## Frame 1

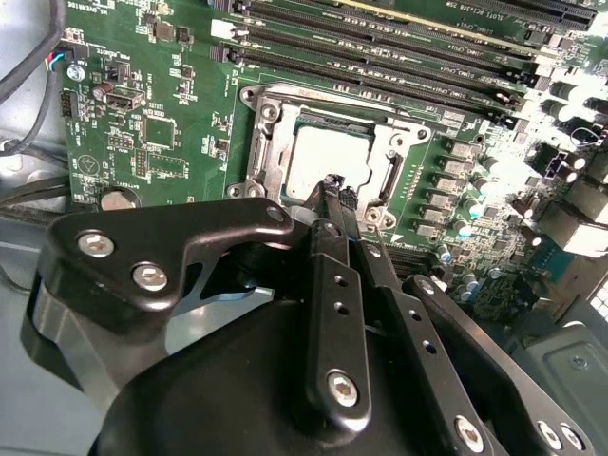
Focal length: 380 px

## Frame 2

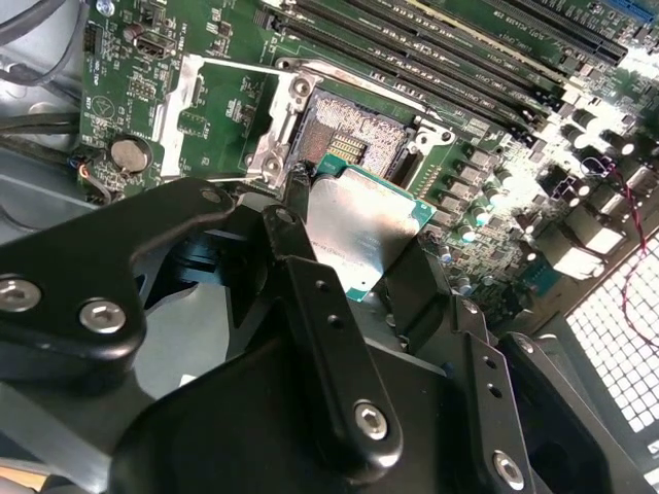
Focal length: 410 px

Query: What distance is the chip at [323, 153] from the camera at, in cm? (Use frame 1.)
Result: Around 20.1 centimetres
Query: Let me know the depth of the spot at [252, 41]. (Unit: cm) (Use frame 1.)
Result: Around 17.6 centimetres
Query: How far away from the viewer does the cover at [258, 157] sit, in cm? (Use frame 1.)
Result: Around 20.3 centimetres
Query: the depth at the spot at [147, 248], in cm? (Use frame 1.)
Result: Around 7.9 centimetres
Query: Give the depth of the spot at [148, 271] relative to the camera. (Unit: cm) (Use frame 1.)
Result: Around 7.4 centimetres
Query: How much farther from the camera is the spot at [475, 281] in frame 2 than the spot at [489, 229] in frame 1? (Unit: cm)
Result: 5.1 centimetres
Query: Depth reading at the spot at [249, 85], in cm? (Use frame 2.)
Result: Around 21.2 centimetres
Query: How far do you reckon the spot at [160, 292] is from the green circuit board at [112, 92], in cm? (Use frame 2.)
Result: Around 16.4 centimetres
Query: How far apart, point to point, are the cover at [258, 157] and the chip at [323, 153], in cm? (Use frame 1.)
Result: Around 3.5 centimetres
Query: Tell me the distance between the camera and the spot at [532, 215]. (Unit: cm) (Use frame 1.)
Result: Around 22.7 centimetres
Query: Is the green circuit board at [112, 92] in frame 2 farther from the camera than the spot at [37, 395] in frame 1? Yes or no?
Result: Yes
